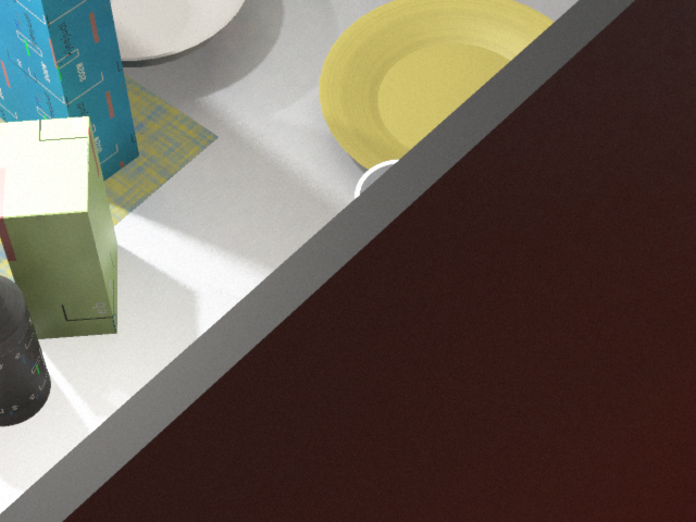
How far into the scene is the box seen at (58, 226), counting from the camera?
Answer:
It's about 99.9 cm away.
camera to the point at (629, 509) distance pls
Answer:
The point at (629, 509) sits about 146.9 cm away.
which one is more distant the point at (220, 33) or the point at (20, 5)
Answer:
I'd go with the point at (220, 33).
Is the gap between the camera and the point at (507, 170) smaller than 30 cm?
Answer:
Nope.
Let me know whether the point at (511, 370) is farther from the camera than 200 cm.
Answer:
Nope.
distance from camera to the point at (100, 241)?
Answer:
About 104.8 cm from the camera.
